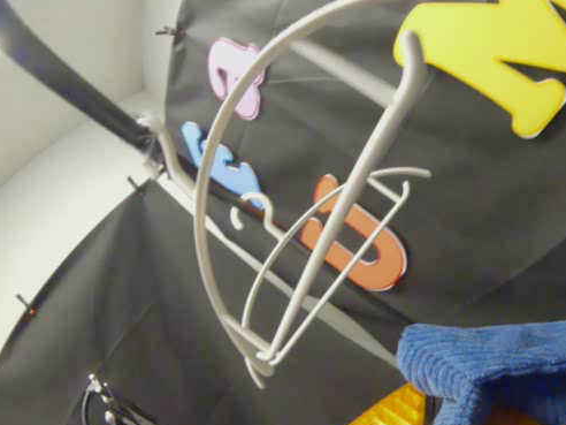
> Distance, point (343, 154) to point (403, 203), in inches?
Roughly 6.4 inches.
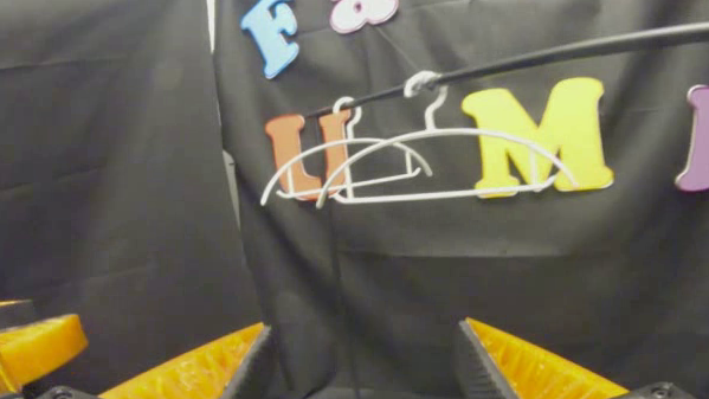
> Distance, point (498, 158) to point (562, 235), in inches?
Roughly 10.4 inches.
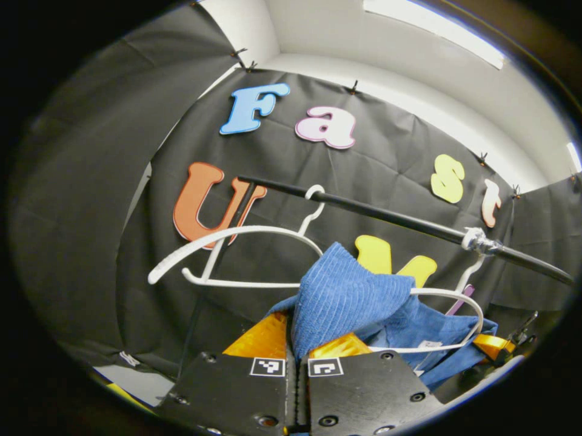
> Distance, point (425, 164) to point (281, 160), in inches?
Roughly 22.3 inches.
